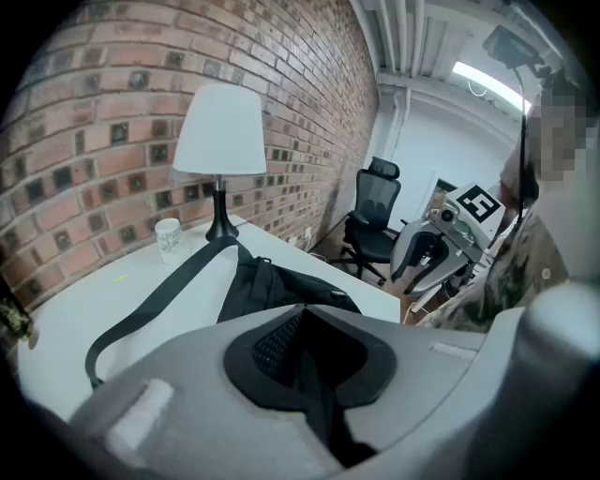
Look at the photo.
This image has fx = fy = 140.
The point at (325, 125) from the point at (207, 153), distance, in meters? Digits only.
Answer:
0.879
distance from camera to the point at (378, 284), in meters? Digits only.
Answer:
1.382
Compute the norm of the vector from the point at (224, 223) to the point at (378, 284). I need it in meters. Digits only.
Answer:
1.560
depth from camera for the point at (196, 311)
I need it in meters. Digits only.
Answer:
0.195
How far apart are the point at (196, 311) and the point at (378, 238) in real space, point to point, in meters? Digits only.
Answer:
1.384
